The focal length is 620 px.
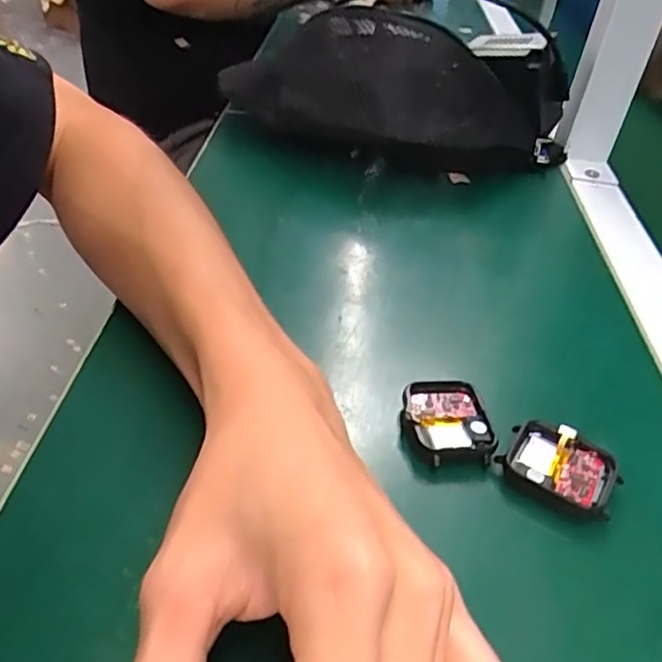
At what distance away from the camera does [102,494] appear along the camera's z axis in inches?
9.77

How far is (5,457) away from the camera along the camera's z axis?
3.850 ft

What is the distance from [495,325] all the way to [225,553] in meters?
0.265

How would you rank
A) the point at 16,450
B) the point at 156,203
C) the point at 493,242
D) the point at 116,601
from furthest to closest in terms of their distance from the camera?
the point at 16,450
the point at 493,242
the point at 156,203
the point at 116,601

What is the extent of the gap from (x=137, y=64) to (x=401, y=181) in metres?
0.675

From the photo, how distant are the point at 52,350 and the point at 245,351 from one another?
1292mm

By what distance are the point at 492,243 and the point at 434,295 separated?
2.34 inches

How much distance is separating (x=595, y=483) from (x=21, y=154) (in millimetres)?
329

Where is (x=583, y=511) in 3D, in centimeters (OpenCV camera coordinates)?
(10.2, 7.3, 25.2)

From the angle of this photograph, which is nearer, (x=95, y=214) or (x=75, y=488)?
(x=75, y=488)

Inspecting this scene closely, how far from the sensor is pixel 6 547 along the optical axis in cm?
22.6

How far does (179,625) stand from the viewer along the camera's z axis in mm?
168

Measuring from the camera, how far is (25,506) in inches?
9.47

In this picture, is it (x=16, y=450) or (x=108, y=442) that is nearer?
(x=108, y=442)

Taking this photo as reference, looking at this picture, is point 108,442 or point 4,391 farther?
point 4,391

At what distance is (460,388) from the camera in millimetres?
298

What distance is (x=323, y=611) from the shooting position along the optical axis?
0.152 meters

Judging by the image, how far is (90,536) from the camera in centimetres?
23.4

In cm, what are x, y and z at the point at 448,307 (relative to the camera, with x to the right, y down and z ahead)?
(7.7, -1.5, 41.0)

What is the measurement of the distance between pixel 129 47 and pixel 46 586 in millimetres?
935

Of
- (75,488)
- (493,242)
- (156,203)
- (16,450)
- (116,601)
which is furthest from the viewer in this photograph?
(16,450)

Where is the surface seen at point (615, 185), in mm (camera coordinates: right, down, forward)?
(232, -118, 510)

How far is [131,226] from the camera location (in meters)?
0.310
